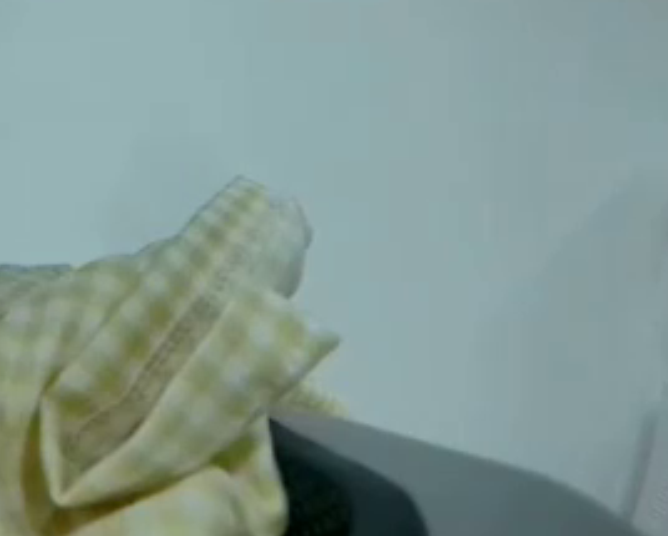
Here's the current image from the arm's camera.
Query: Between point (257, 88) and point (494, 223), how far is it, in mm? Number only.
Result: 517
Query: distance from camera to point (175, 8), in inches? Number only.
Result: 24.7
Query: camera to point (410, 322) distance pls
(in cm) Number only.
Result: 73.4
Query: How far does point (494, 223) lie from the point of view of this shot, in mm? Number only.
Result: 772
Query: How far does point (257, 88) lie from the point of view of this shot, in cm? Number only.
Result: 66.9
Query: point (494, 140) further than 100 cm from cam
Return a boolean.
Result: false
